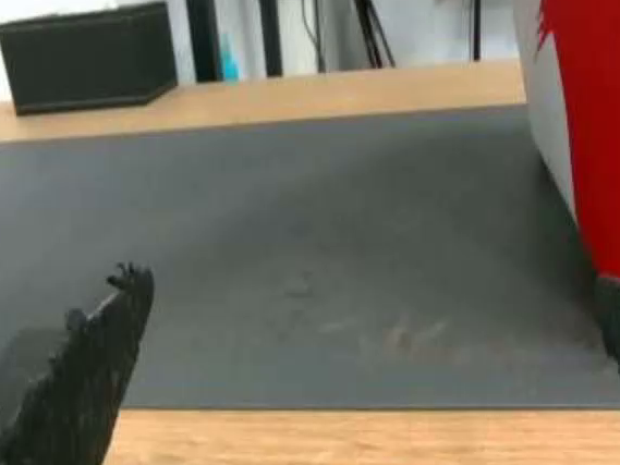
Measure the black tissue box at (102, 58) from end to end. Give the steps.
True size ~ 22.9 cm
Edge pixels: (7, 71), (172, 50)
Size in the image = sqrt((172 - 7)**2 + (71 - 50)**2) = 166 px
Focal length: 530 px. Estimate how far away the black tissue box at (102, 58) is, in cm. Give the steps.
Distance from the camera = focal length * true size / size in the image = 530 * 22.9 / 166 = 73.1 cm
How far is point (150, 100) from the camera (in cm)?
75.6
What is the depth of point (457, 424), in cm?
21.7
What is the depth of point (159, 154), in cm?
53.4
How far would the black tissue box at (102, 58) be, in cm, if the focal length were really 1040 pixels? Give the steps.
Distance from the camera = focal length * true size / size in the image = 1040 * 22.9 / 166 = 143.5 cm
